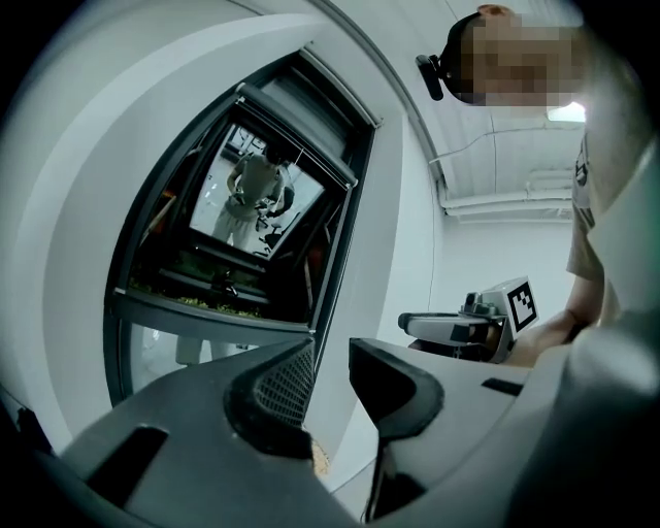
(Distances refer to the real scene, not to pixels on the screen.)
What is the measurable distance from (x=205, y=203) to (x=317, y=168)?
2.108ft

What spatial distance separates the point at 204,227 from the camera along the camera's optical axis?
29.04 inches

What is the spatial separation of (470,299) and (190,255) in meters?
1.15

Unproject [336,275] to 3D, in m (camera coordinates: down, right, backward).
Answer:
(0.058, 0.031, -0.718)

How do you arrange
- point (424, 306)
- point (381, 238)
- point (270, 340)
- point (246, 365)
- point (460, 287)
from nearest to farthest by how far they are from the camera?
1. point (246, 365)
2. point (270, 340)
3. point (381, 238)
4. point (424, 306)
5. point (460, 287)

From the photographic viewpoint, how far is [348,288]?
0.69 metres

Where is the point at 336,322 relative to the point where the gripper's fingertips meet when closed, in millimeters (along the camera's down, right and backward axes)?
(208, 21, -555)

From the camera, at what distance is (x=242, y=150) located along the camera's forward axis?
0.66 meters

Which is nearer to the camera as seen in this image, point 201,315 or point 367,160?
point 201,315

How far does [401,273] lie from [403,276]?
0.03 meters

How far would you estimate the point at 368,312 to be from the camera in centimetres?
57.6

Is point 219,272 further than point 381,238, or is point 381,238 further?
point 219,272

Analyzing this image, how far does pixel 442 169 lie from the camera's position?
1254mm

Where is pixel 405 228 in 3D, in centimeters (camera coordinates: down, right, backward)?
(-16.3, 35.1, -67.3)

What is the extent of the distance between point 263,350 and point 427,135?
195.6 centimetres

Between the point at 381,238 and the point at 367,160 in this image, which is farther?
the point at 367,160

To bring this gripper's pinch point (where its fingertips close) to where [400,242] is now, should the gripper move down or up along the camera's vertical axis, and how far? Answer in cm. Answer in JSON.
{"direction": "up", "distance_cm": 14.1}

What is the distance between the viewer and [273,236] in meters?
1.00

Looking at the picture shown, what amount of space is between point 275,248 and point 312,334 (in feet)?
2.06

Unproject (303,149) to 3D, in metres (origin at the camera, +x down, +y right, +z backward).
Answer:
(-0.519, -0.119, -0.608)

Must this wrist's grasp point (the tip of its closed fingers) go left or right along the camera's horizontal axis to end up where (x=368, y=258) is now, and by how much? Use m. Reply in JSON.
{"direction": "right", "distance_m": 0.159}

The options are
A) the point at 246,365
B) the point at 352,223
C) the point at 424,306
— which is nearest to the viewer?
the point at 246,365

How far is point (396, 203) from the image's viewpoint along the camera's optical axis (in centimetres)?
64.6

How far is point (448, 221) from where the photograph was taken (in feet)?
5.92

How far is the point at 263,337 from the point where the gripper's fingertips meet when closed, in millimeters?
520

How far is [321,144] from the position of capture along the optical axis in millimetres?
643

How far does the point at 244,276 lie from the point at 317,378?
2.348ft
